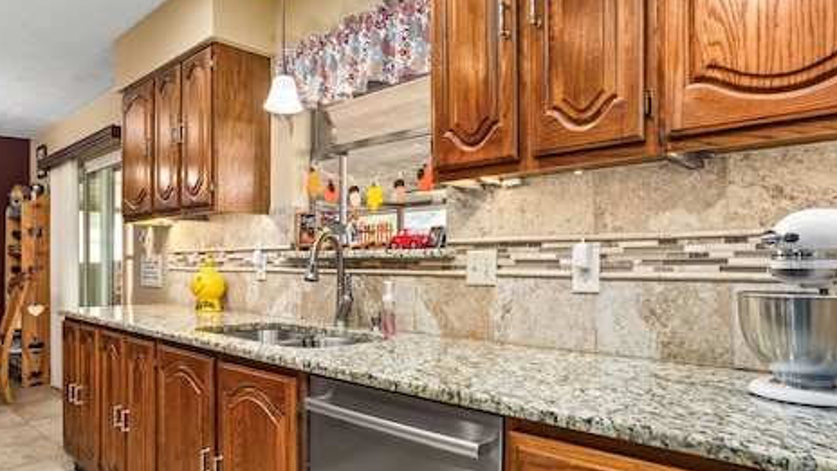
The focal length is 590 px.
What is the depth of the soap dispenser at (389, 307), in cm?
215.0
